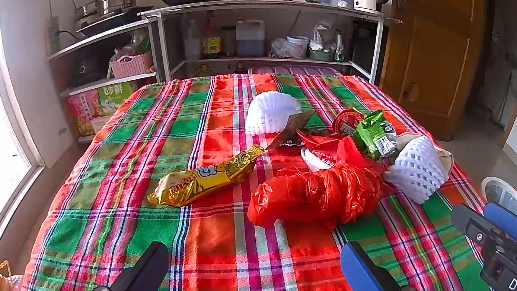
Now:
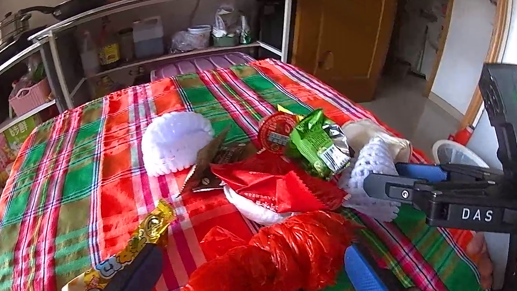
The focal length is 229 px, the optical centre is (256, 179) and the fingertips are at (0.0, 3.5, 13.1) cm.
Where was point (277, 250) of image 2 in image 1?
[328, 176]
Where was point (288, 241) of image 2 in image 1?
[337, 174]
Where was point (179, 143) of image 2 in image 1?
[277, 112]
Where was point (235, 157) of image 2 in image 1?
[313, 133]
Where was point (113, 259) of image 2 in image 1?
[211, 167]
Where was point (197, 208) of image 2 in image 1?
[278, 159]
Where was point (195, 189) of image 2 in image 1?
[281, 144]
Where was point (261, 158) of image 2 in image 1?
[332, 137]
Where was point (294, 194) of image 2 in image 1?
[348, 154]
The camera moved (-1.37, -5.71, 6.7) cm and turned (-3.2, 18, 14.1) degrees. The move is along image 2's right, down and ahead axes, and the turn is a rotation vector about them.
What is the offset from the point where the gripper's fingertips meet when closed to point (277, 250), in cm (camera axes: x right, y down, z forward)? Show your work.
In image 1: (328, 176)
Lens distortion: small
With the camera's turn undone = (328, 176) rotated by (3.2, -18, -14.1) degrees = (250, 156)
Shift in y = 156 − 250 = -94 px
Pixels from centre = 156 − 179 = -23 px
Depth = (focal length × move down − pixels from centre × move ahead) ÷ shift = (229 × (-5.71) − (-23) × 6.7) ÷ (-94) = (-1307.59 − (-154.1)) ÷ (-94) = -1153.49 ÷ (-94) = 12.3 cm
Right of the camera ≈ 1.2 cm
Down from the camera ≈ 4.0 cm
Offset = (right, down, depth) − fingertips = (1.2, 4.0, 12.3) − (0.0, 3.5, 13.1) = (1.2, 0.5, -0.8) cm
Would the fingertips close on that exact spot? yes
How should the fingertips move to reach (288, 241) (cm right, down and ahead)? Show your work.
In image 1: (337, 174)
Lens distortion: small
With the camera's turn undone = (337, 174) rotated by (3.2, -18, -14.1) degrees = (258, 152)
Shift in y = 152 − 241 = -89 px
Pixels from centre = 152 − 179 = -27 px
Depth = (focal length × move down − pixels from centre × move ahead) ÷ shift = (229 × (-5.71) − (-27) × 6.7) ÷ (-89) = (-1307.59 − (-180.9)) ÷ (-89) = -1126.69 ÷ (-89) = 12.7 cm
Right of the camera ≈ 1.9 cm
Down from the camera ≈ 3.6 cm
Offset = (right, down, depth) − fingertips = (1.9, 3.6, 12.7) − (0.0, 3.5, 13.1) = (1.9, 0.1, -0.4) cm
Would the fingertips close on that exact spot? yes
